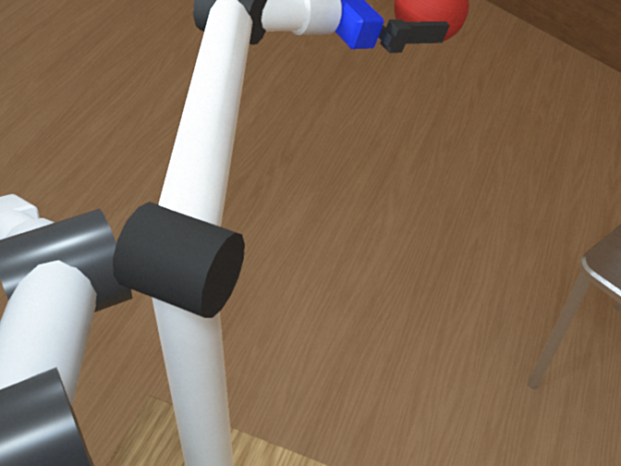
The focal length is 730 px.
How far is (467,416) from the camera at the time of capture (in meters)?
1.735

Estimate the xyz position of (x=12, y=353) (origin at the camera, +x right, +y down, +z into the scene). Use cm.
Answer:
(-22.6, 9.1, 55.1)

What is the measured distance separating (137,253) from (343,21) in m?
0.426

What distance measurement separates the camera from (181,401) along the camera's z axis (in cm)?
50.4

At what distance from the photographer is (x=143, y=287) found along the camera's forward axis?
15.99 inches

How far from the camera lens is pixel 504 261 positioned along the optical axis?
6.812 ft

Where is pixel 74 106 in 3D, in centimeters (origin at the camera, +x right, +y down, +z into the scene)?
(-80.7, -43.1, 248.5)

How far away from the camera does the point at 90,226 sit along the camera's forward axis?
66.7 centimetres

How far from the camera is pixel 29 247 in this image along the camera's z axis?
64.7cm

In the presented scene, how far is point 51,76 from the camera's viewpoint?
259.9 centimetres

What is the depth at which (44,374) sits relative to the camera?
0.520 meters

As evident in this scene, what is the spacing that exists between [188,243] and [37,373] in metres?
0.223

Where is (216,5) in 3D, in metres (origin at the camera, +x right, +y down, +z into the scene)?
(-0.085, -0.207, 0.661)

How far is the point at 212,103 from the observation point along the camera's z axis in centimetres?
51.9

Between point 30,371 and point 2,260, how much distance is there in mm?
139

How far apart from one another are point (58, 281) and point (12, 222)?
0.160 metres
